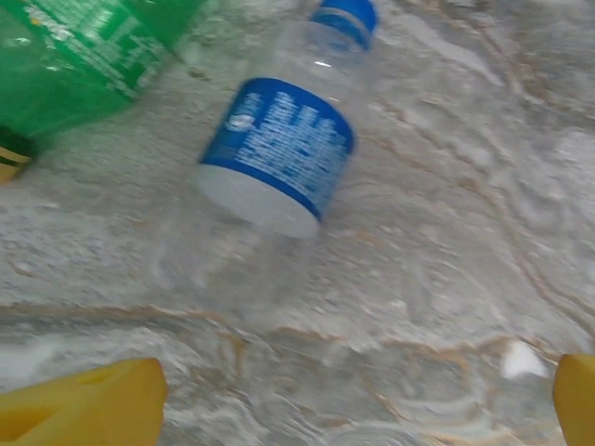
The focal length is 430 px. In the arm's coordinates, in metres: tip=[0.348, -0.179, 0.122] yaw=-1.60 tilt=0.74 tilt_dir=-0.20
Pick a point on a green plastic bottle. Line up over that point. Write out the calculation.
Green plastic bottle: at (97, 37)
Where the gripper would land: (323, 363)
Offset right in the picture ≈ -0.093 m
Offset up in the picture ≈ 0.121 m
Picture right, in the arm's axes = (cos(yaw), sin(yaw)) = (cos(-1.60), sin(-1.60)) = (-0.029, -1.000)
Picture up, in the arm's axes = (-sin(yaw), cos(yaw)) = (1.000, -0.029)
Move = offset right · picture right + offset up · picture up = -0.093 · (-0.029, -1.000) + 0.121 · (1.000, -0.029) = (0.124, 0.089) m
Target = tip + move = (0.348, -0.179) + (0.124, 0.089) = (0.472, -0.090) m
Distance to move = √(0.124² + 0.089²) = 0.153 m
Lined up already (within 0.02 m)? 0.153 ≥ 0.02, so no
